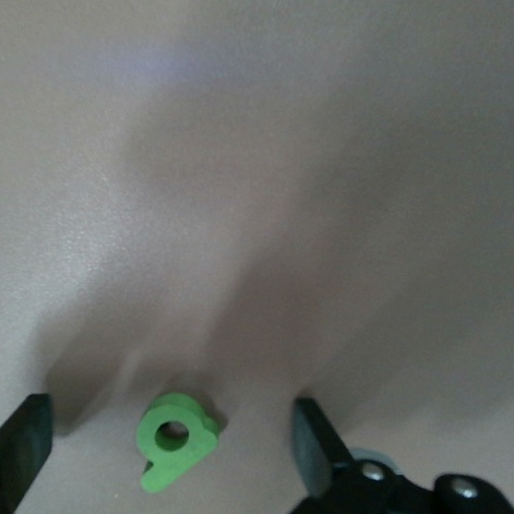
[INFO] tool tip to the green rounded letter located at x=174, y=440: 19 millimeters
